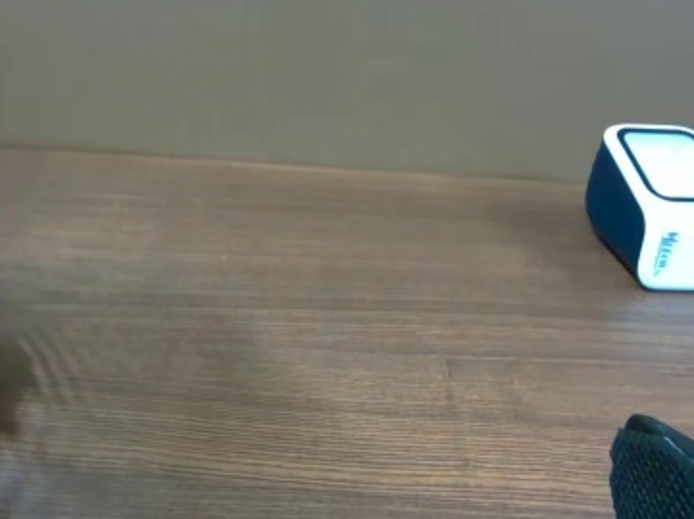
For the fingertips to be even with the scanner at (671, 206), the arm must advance 33.8cm.
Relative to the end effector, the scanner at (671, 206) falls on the right.
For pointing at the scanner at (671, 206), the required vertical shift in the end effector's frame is down.
